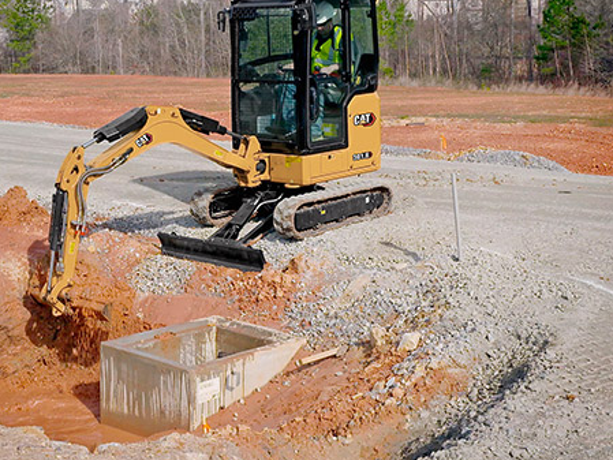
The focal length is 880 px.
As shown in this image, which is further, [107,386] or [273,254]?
[273,254]

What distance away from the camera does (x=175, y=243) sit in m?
11.3

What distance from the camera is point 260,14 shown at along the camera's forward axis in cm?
1104

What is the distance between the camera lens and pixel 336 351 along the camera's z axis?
30.4ft

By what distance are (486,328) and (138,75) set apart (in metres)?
58.9

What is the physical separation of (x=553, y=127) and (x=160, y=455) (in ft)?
67.3

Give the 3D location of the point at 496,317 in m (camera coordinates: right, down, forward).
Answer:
(1.90, 0.88, 9.13)

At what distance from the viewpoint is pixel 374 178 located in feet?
53.3

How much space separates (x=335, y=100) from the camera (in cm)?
1143

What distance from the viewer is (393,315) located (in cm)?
964

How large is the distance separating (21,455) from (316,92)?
6.15 meters

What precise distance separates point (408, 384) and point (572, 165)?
40.4 feet

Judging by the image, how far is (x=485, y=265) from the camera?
413 inches

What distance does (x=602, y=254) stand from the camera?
10992 mm

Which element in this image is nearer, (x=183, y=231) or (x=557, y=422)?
(x=557, y=422)

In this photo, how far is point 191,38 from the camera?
68358 millimetres

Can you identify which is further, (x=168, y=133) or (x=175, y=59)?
(x=175, y=59)

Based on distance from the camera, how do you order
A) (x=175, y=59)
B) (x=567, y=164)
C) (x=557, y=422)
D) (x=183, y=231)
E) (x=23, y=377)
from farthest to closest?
(x=175, y=59), (x=567, y=164), (x=183, y=231), (x=23, y=377), (x=557, y=422)

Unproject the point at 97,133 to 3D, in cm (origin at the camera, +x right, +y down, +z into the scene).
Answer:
(-217, -101, 902)

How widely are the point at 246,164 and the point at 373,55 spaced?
7.23ft

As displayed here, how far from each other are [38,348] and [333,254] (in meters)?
3.83

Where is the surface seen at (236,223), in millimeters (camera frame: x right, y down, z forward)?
(-893, -87, 11280)

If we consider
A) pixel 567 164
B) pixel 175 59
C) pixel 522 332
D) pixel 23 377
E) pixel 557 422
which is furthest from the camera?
pixel 175 59
